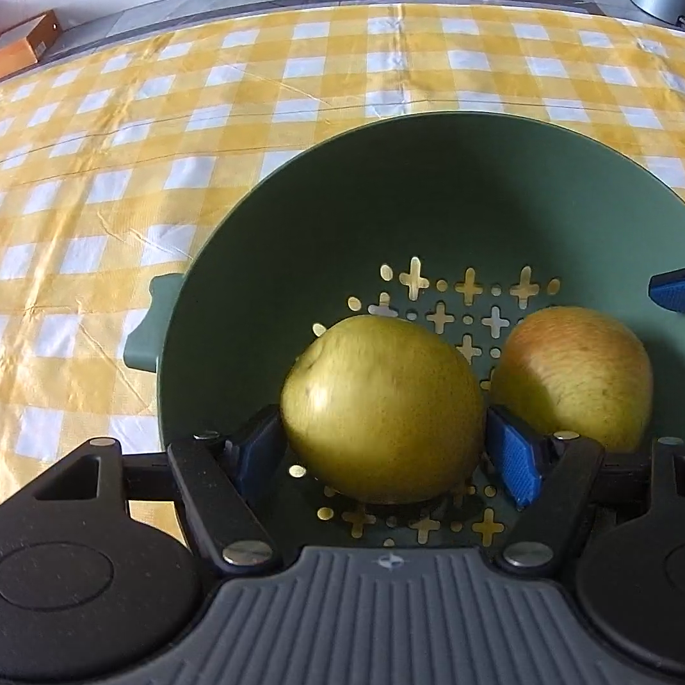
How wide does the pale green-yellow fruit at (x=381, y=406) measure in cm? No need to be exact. 6 cm
